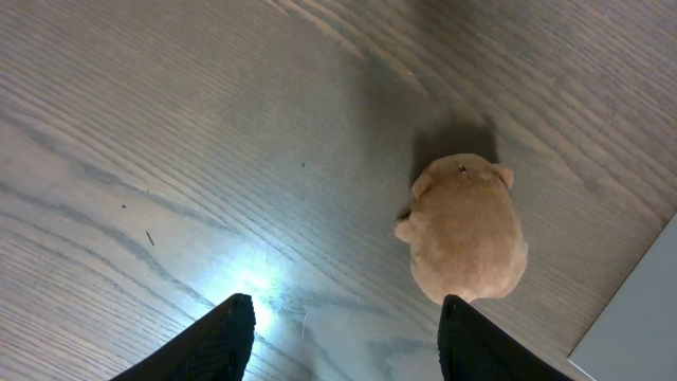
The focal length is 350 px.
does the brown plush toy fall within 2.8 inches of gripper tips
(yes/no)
No.
